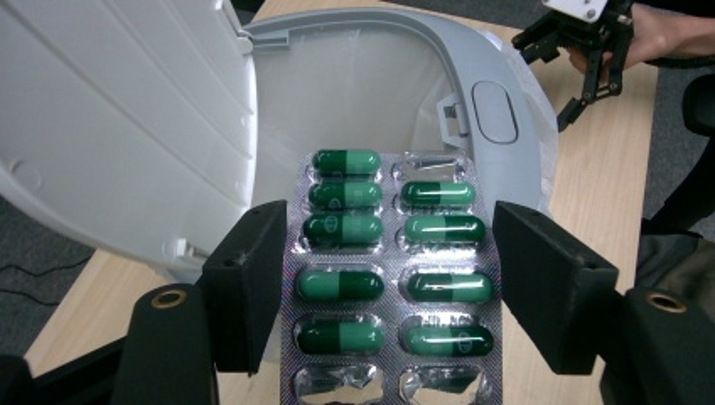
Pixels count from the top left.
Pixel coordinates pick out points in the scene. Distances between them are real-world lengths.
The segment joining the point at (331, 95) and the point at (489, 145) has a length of 5.0 inches.
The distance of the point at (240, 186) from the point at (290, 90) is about 3.5 inches.
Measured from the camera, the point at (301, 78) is 10.1 inches away.
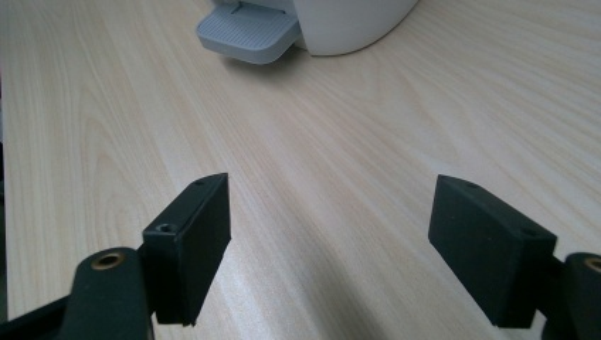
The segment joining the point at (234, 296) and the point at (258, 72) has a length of 5.8 inches.
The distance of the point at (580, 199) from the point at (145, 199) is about 8.7 inches.
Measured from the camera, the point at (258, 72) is 8.5 inches away.
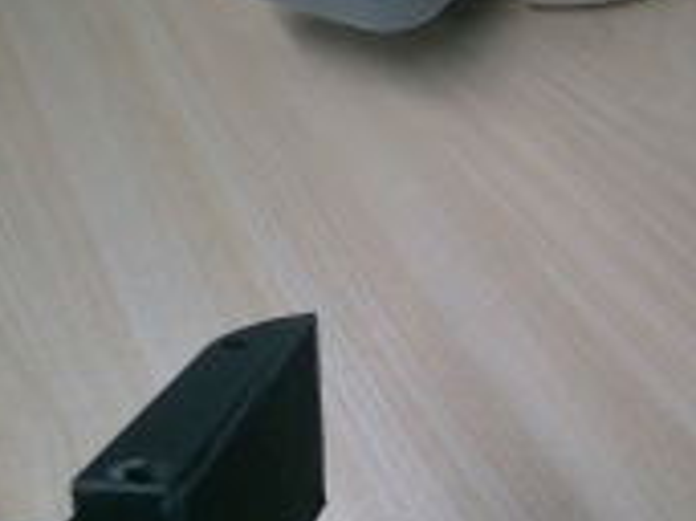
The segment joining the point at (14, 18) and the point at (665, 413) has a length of 9.2 inches.
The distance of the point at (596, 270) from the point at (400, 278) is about 1.6 inches.
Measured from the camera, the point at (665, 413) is 5.9 inches away.
